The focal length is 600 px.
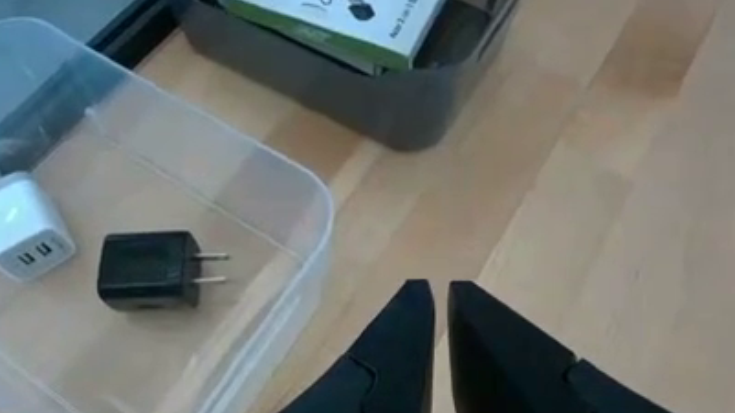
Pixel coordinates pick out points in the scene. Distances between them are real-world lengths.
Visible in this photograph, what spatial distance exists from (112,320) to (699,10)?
404 millimetres

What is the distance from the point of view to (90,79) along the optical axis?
0.30 m

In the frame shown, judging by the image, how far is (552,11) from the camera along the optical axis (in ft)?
1.27

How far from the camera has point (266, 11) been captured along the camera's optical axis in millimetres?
341

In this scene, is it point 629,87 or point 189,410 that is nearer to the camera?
point 189,410

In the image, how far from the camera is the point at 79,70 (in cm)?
29.2

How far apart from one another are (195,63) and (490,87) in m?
0.18

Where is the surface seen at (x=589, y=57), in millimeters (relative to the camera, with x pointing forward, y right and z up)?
(370, 139, 93)

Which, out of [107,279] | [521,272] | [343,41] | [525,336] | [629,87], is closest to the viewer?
[525,336]

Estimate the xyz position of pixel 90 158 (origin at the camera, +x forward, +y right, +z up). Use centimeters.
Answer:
(33.2, -15.5, 2.7)

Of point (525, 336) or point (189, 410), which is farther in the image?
point (189, 410)

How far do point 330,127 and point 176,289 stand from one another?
0.429 ft

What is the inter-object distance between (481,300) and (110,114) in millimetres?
290

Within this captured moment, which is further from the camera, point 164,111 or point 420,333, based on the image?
point 164,111

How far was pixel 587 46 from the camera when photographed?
14.73 inches

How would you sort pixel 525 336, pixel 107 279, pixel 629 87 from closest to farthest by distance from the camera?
pixel 525 336, pixel 107 279, pixel 629 87

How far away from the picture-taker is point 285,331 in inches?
10.84

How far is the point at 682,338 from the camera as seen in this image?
0.948 ft

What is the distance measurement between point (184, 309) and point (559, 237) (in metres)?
0.20

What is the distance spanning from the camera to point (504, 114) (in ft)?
1.15

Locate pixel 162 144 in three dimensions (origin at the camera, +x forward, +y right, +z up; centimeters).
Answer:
(33.0, -11.4, 3.5)

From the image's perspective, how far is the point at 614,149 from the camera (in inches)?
13.36

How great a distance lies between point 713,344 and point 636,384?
0.152ft
